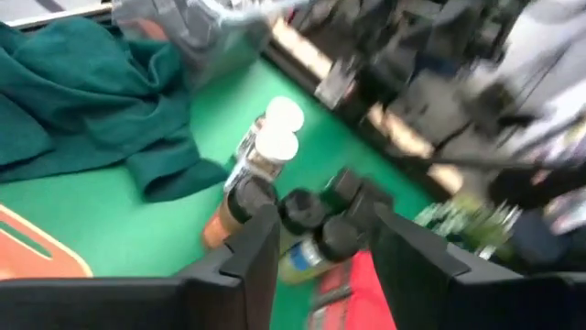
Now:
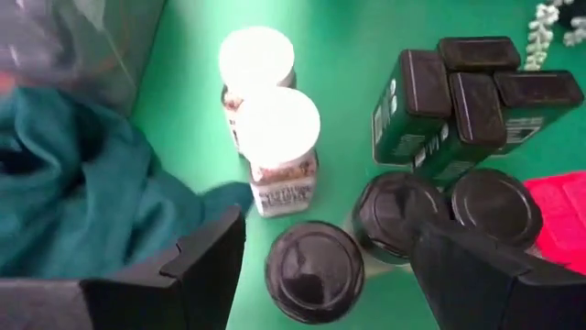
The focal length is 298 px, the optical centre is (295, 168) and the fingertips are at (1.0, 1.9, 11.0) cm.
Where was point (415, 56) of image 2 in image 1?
[349, 171]
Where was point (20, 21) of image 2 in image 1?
[207, 26]
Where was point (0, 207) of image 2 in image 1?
[122, 77]
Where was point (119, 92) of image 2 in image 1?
[199, 79]
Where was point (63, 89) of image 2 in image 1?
[183, 58]
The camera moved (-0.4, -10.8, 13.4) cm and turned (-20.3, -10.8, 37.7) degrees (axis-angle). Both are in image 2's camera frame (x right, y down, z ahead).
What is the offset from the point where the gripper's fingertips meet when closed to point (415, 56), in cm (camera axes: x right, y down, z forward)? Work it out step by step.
In image 1: (349, 171)
Lens distortion: small
Without the rotation = (349, 171) rotated by (20.3, 10.8, -37.7) degrees = (365, 7)
Parallax in x = 365 − 415 = -50 px
Pixels from centre = 365 − 295 = 70 px
Depth = (focal length × move right − pixels from centre × move ahead) / parallax = (298 × (-0.4) − 70 × 13.4) / (-50) = (-119.2 − 938) / (-50) = -1057.2 / (-50) = 21.1 cm
Right of the camera = (x − centre x) × depth / focal length = (415 − 295) × 21.1 / 298 = 8.5 cm
Down from the camera = (y − centre y) × depth / focal length = (56 − 168) × 21.1 / 298 = -7.9 cm
Offset = (right, down, depth) − fingertips = (8.5, -7.9, 21.1) − (1.0, 1.9, 11.0) = (7.5, -9.8, 10.1) cm
Is that point where the fingertips would close? no
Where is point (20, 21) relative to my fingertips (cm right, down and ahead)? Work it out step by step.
In image 1: (207, 26)
Lens distortion: small
Without the rotation = (207, 26) rotated by (20.3, 10.8, -37.7) degrees = (137, -22)
Parallax in x = 137 − 20 = 117 px
Pixels from centre = 137 − 295 = -158 px
Depth = (focal length × move right − pixels from centre × move ahead) / parallax = (298 × (-0.4) − (-158) × 13.4) / 117 = (-119.2 − (-2117.2)) / 117 = 1998 / 117 = 17.1 cm
Right of the camera ≈ -16.0 cm
Down from the camera ≈ -8.5 cm
Offset = (right, down, depth) − fingertips = (-16.0, -8.5, 17.1) − (1.0, 1.9, 11.0) = (-17.0, -10.4, 6.1) cm
Is that point where the fingertips would close? no
